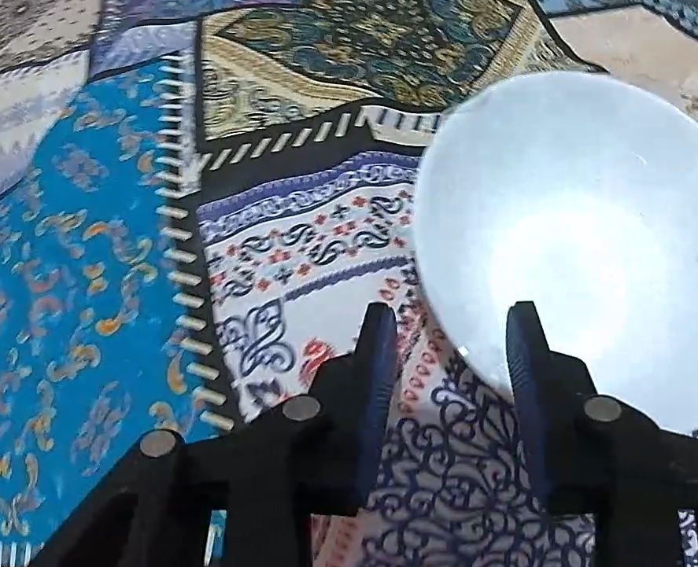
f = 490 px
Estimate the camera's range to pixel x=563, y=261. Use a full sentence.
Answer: The distance from the camera to pixel x=563, y=261 is 174 mm.
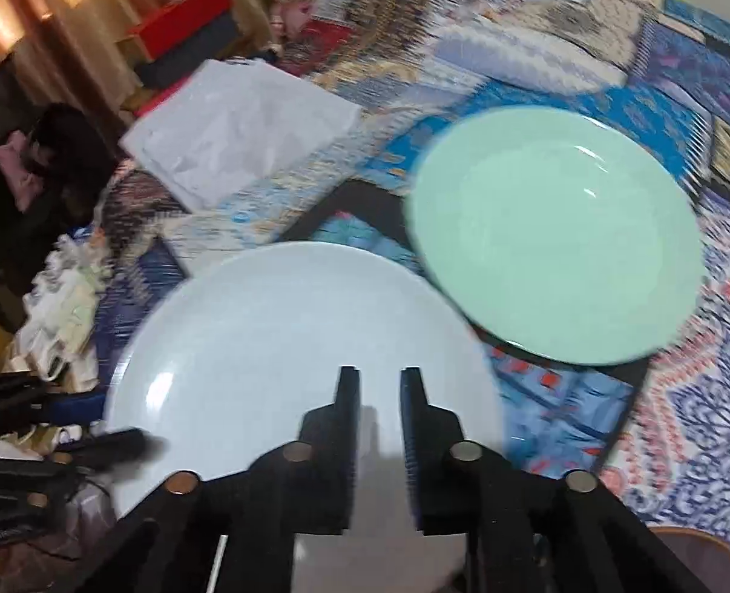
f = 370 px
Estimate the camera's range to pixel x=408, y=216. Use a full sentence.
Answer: The distance from the camera to pixel x=408, y=216 is 218 mm.
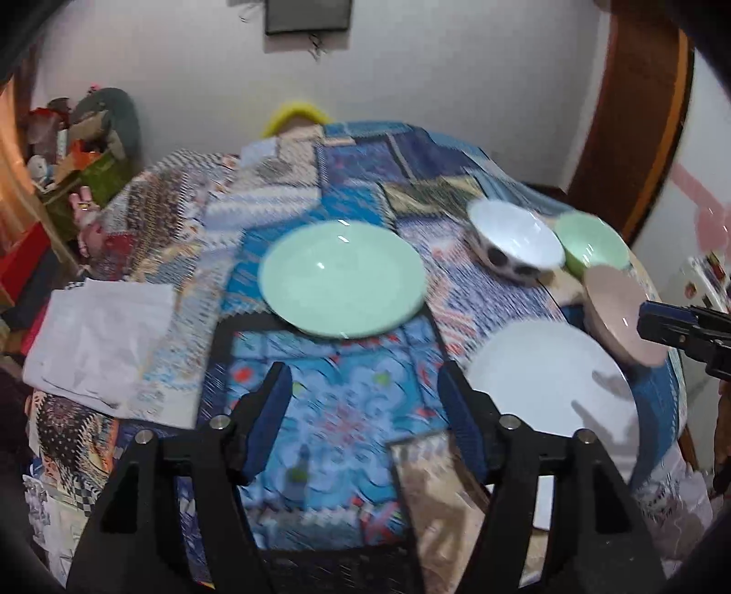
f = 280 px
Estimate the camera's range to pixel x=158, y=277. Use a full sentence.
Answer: The distance from the camera to pixel x=158, y=277 is 494 mm.
